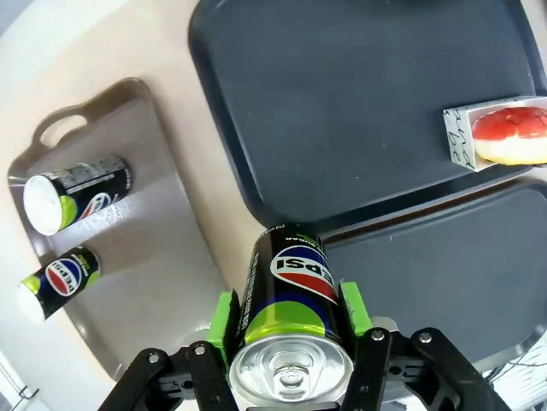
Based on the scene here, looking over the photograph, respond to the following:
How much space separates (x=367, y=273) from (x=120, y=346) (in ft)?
1.25

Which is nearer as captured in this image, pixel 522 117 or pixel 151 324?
pixel 522 117

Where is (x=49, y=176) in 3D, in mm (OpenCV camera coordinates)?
(-182, -27, 204)

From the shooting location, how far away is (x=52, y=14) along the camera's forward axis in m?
0.27

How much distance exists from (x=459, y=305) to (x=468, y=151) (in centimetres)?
19.6

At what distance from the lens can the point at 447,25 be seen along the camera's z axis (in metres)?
0.22

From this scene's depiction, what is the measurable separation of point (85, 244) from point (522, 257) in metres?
0.55

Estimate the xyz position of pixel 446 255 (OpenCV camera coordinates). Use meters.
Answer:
(0.185, 0.049, 0.294)

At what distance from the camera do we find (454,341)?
32.7 cm

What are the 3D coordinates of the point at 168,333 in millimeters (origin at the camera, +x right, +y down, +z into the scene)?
(-141, 166, 379)

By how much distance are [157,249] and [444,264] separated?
32.1 centimetres

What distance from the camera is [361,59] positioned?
0.25 m

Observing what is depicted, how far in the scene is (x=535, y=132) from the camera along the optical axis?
0.17m

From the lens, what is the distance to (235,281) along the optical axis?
34.3 cm

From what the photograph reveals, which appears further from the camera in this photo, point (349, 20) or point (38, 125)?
point (38, 125)

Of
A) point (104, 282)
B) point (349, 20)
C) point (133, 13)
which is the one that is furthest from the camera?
point (104, 282)

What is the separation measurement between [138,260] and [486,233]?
401mm

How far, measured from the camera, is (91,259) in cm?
34.0

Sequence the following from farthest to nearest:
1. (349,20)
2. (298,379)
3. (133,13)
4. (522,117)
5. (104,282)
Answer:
(104,282) > (133,13) > (349,20) > (522,117) > (298,379)

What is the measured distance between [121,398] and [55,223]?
193 millimetres

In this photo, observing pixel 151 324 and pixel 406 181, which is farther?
pixel 151 324

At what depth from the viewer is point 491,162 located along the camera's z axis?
0.675 ft

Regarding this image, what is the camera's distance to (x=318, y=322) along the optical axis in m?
0.11
